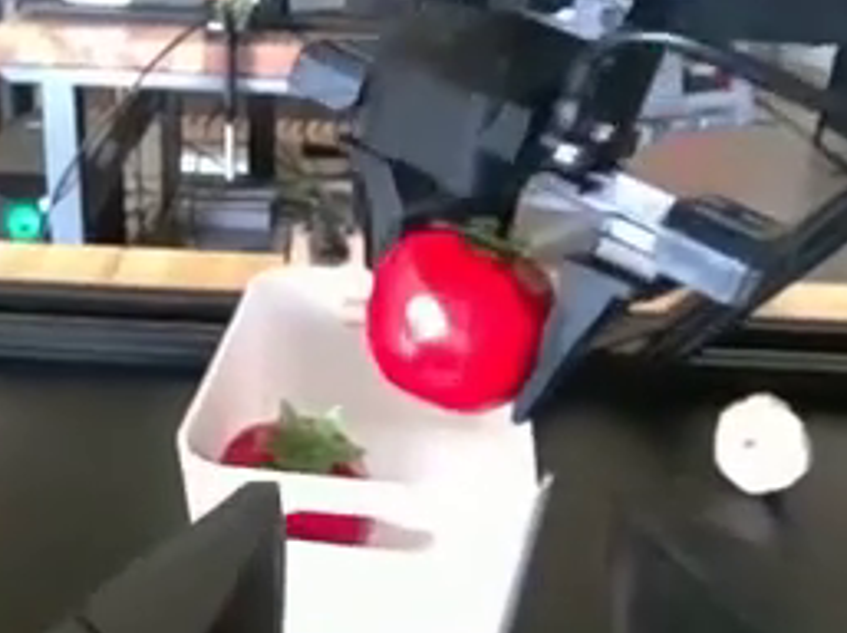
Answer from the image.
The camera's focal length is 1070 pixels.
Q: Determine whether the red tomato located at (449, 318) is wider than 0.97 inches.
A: yes
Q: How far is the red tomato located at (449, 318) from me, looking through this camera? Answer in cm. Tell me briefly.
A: Looking through the camera, the red tomato located at (449, 318) is about 35 centimetres away.
